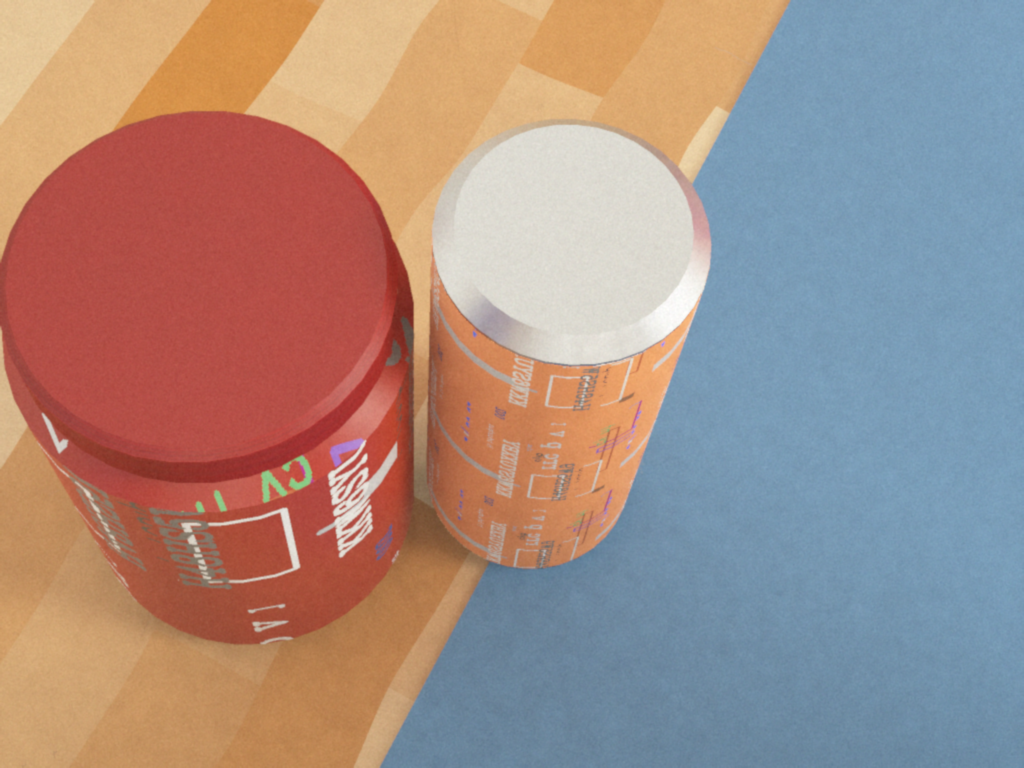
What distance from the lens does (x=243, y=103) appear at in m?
0.46

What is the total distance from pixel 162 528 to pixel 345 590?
0.249 ft

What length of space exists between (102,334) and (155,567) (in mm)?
69

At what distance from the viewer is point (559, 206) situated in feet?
0.97

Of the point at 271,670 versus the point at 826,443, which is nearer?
the point at 271,670

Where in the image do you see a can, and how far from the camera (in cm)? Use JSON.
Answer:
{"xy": [554, 332], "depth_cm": 28.6}

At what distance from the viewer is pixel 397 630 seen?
400mm

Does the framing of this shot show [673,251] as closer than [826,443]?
Yes

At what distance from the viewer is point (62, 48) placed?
1.525 ft

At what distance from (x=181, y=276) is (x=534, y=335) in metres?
0.07

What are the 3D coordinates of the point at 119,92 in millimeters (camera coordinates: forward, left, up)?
(460, 114, 85)

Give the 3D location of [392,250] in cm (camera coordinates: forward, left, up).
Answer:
(30.4, 2.3, 2.6)

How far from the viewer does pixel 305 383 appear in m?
0.29

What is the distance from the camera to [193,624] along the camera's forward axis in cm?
37.9

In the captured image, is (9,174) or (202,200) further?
(9,174)

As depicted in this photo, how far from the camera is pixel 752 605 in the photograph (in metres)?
0.41

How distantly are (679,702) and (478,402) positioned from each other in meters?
0.12

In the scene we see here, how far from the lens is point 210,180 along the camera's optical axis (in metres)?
0.31
